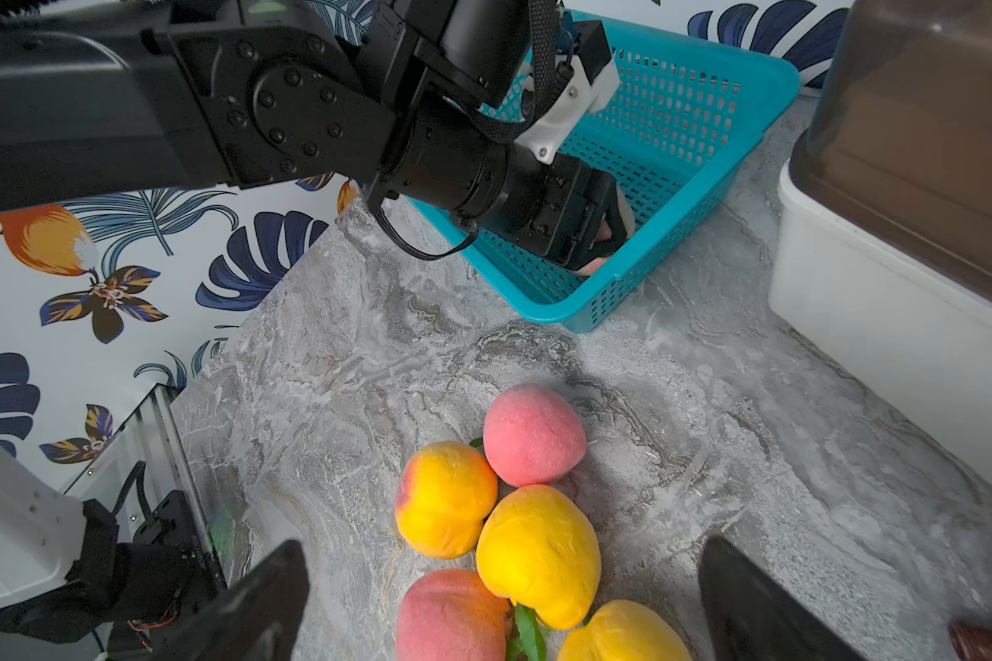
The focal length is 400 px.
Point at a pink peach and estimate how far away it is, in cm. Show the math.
Location: (534, 430)
Opposite edges: (486, 457), (575, 413)
Size in the image = sqrt((575 - 486)**2 + (457 - 413)**2) = 99 px
Actual size ~ 7.3 cm
Distance from the camera = focal length * actual size / size in the image = 400 * 7.3 / 99 = 29.5 cm
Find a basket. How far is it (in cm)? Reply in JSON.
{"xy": [697, 103], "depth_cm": 34.9}
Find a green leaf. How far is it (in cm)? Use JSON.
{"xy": [531, 630], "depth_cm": 24.3}
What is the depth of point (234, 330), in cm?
65.3
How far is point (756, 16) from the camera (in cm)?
40.5
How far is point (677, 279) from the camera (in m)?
0.365
